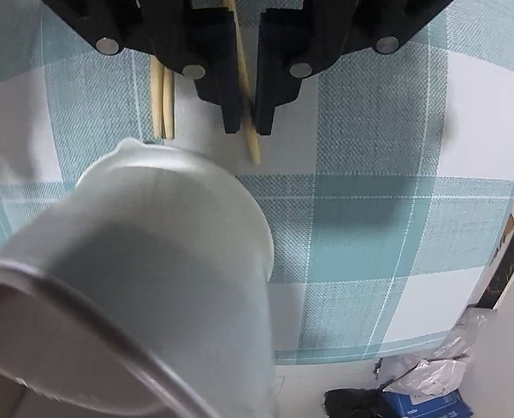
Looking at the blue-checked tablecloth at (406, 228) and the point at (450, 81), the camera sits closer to the point at (450, 81).
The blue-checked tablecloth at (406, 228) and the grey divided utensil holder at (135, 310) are 6.0 inches apart.
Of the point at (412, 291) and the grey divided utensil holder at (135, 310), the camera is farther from the point at (412, 291).
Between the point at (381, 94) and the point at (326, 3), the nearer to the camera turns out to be the point at (326, 3).
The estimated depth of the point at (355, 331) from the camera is 7.5 inches.
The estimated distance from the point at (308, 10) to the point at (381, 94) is 3.0 inches.
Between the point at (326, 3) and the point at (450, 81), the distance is 4.2 inches.
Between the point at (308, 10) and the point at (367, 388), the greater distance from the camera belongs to the point at (367, 388).
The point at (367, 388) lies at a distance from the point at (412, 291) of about 46.9 inches.
